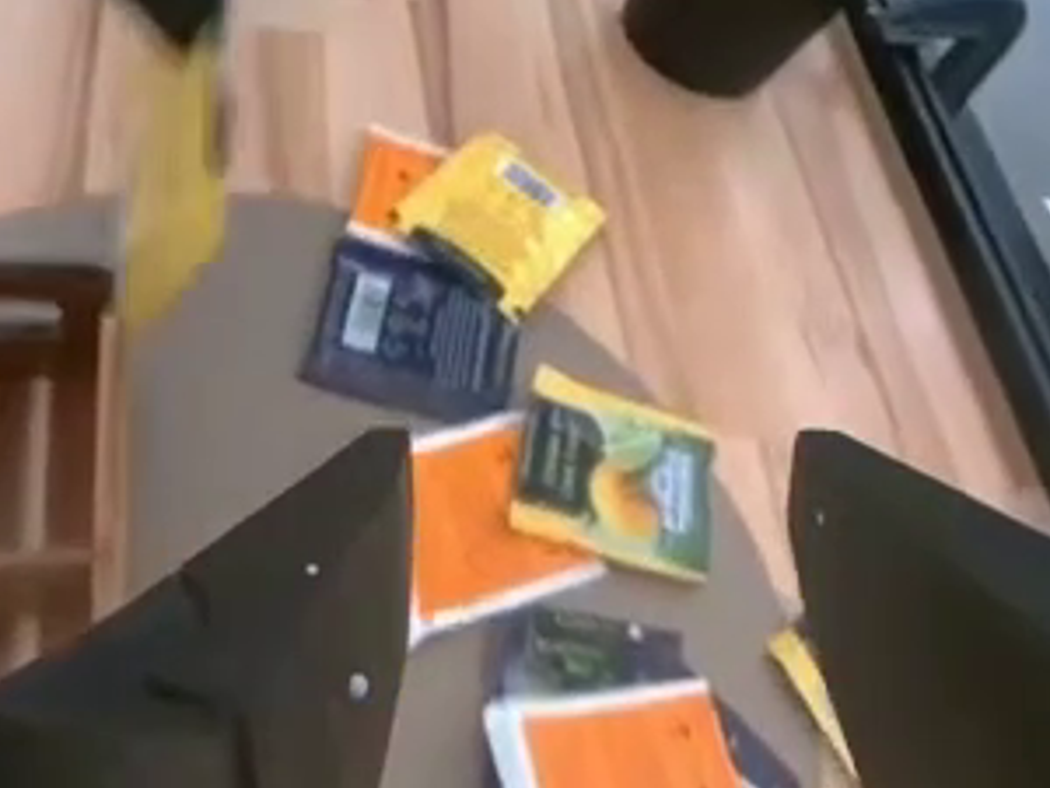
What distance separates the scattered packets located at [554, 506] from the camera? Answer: 38.9 cm.
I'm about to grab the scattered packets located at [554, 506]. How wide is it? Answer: 7.4 cm.
